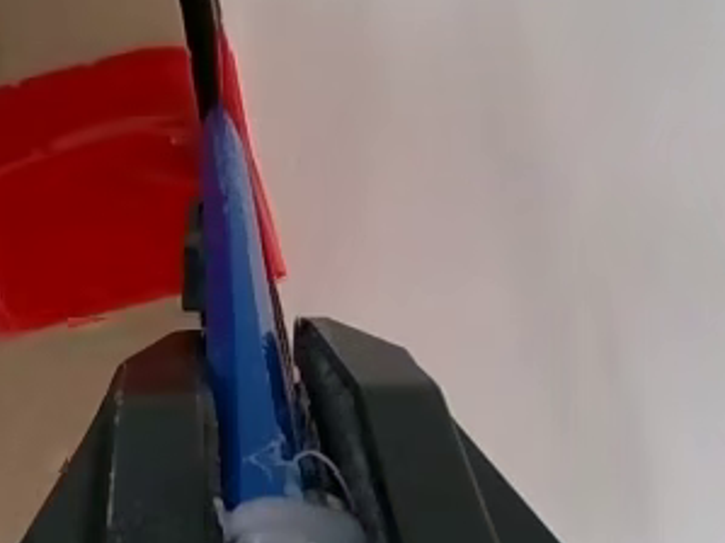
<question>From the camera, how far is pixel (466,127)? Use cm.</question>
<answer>It's roughly 22.9 cm from the lens.</answer>
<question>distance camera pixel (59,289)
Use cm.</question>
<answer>Roughly 12.7 cm.</answer>
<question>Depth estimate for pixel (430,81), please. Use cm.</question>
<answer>23.0 cm.</answer>
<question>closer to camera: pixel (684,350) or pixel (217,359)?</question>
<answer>I'd say pixel (217,359).</answer>
